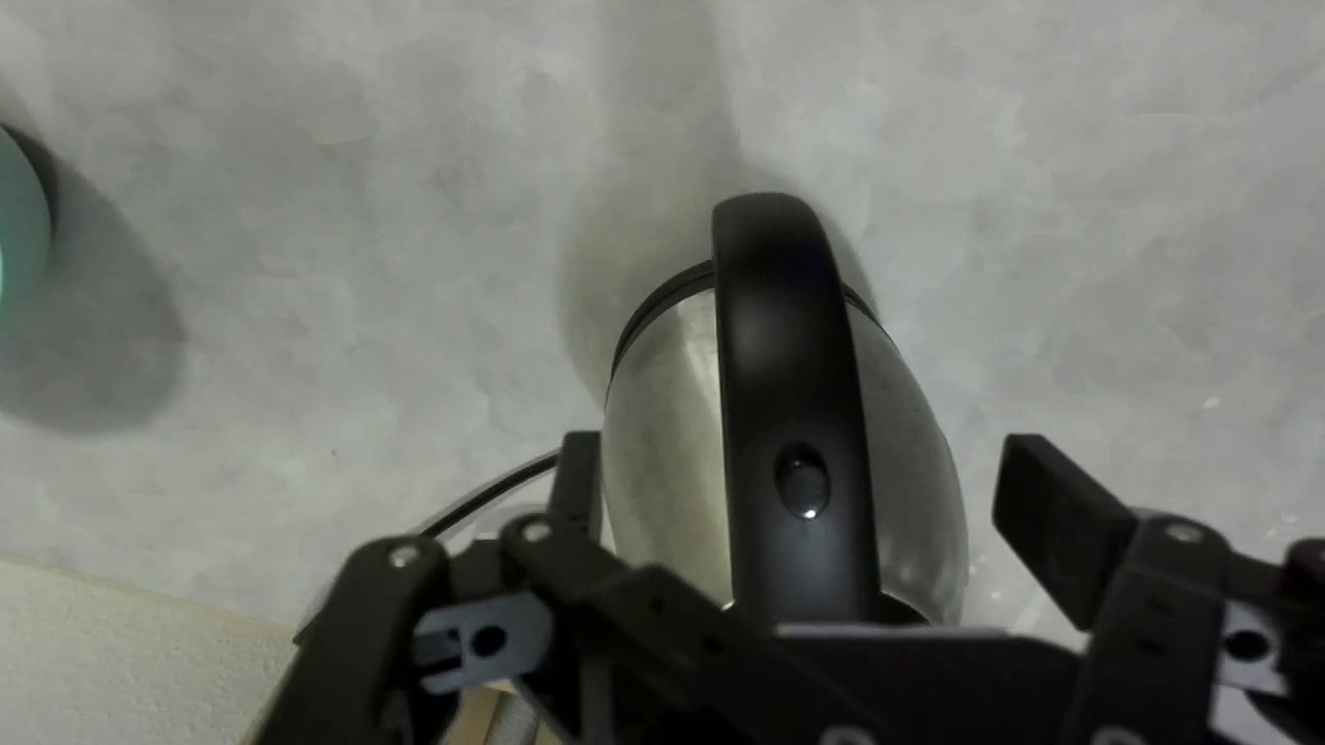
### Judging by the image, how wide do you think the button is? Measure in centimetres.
approx. 1.4 cm

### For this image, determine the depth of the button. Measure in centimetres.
approx. 19.9 cm

